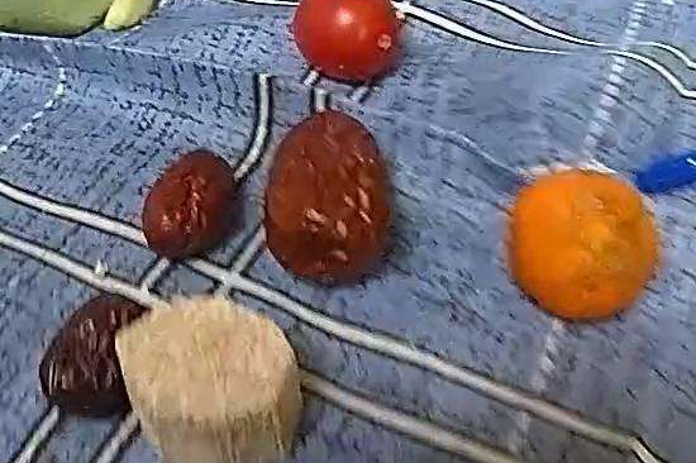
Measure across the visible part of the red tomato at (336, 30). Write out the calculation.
Actual size ≈ 3.1 cm
Endpoints: (292, 30), (401, 30)
Size in pixels = 401 − 292 = 109 px
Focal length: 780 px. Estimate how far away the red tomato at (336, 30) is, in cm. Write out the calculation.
Distance from the camera = focal length × actual size ÷ size in pixels = 780 × 3.1 ÷ 109 = 22.2 cm
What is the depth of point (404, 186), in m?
0.186
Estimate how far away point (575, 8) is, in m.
0.233
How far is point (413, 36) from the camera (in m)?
0.227
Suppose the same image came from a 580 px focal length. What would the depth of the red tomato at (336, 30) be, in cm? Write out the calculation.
Distance from the camera = focal length × actual size ÷ size in pixels = 580 × 3.1 ÷ 109 = 16.5 cm
